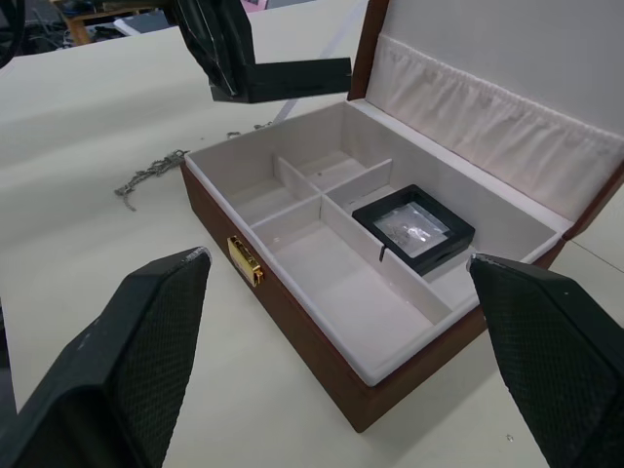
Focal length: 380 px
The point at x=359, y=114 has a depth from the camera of 0.348 metres.
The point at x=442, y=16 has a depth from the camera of 0.288 metres.
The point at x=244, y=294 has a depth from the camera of 0.270 metres.
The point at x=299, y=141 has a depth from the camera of 0.347 metres.
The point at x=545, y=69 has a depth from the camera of 0.242 metres.
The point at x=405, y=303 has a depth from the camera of 0.259 metres.
